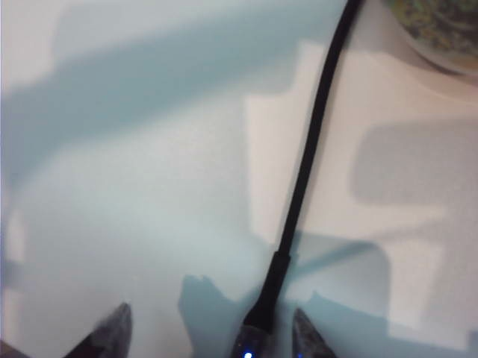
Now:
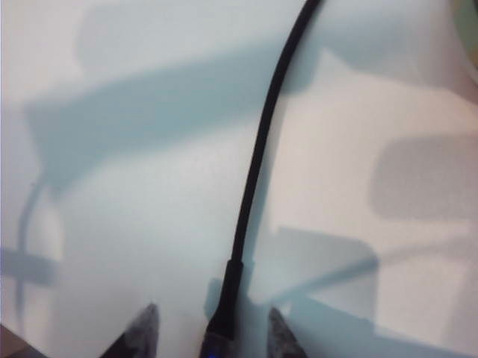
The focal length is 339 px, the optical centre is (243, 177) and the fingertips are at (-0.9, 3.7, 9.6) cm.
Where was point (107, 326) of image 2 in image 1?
[75, 323]
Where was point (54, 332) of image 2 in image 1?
[21, 332]
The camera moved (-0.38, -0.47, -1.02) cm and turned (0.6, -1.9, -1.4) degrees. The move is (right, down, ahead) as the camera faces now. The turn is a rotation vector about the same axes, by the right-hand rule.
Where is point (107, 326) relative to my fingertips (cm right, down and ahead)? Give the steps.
In image 1: (75, 323)
Lens distortion: small
Corrected for the turn = (75, 323) rotated by (-0.6, 1.9, 1.4) degrees = (85, 321)
Parallax in x = 85 − 107 = -22 px
Pixels from centre = 85 − 243 = -158 px
Depth = (focal length × move right − pixels from centre × move ahead) ÷ parallax = (339 × (-0.38) − (-158) × (-1.02)) ÷ (-22) = (-128.82 − 161.16) ÷ (-22) = -289.98 ÷ (-22) = 13.2 cm
Right of the camera = (x − centre x) × depth ÷ focal length = (107 − 243) × 13.2 ÷ 339 = -5.3 cm
Down from the camera = (y − centre y) × depth ÷ focal length = (326 − 177) × 13.2 ÷ 339 = 5.8 cm
From the fingertips = (right, down, depth) − fingertips = (-5.3, 5.8, 13.2) − (-0.9, 3.7, 9.6) = (-4.4, 2.1, 3.6) cm
Between the fingers? no
